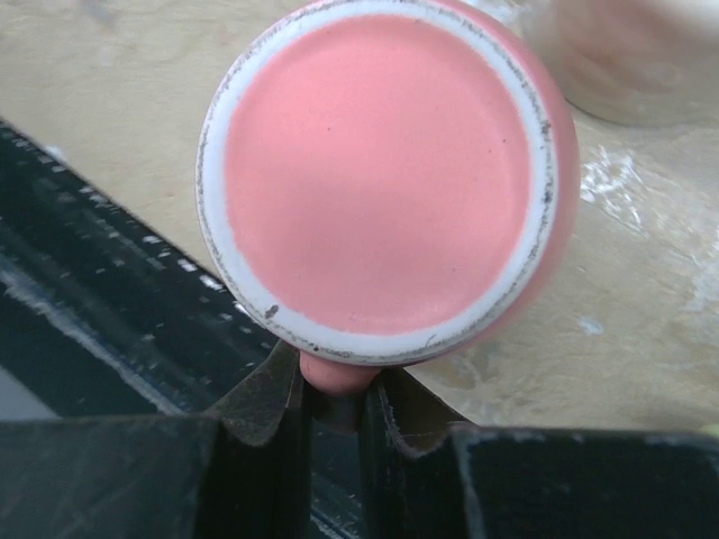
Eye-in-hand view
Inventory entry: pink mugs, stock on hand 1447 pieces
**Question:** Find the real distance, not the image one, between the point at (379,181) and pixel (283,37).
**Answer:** Looks like 26 mm.

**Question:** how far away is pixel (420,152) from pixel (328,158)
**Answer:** Roughly 14 mm in a straight line.

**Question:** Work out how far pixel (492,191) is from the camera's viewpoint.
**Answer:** Around 69 mm.

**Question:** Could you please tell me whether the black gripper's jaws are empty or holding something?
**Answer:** Holding something

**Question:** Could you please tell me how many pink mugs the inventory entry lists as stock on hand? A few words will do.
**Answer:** 1447 pieces

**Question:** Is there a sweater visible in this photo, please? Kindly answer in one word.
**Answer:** No

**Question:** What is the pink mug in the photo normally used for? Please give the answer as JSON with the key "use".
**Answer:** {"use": "drinking beverages"}

